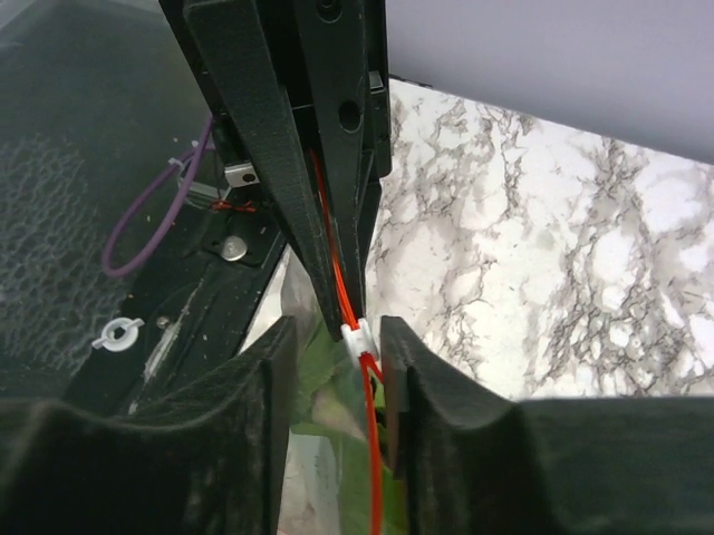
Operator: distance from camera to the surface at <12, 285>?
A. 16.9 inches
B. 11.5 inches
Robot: A
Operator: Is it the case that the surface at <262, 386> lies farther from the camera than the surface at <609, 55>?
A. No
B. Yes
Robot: A
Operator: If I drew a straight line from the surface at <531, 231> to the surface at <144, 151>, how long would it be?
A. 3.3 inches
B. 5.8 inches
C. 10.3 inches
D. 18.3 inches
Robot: D
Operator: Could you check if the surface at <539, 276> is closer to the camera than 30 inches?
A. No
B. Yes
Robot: B
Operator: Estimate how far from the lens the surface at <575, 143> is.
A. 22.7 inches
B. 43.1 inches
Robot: A
